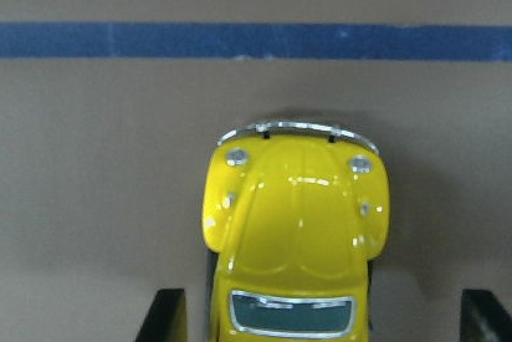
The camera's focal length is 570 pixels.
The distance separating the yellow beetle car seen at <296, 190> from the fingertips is 5 centimeters.
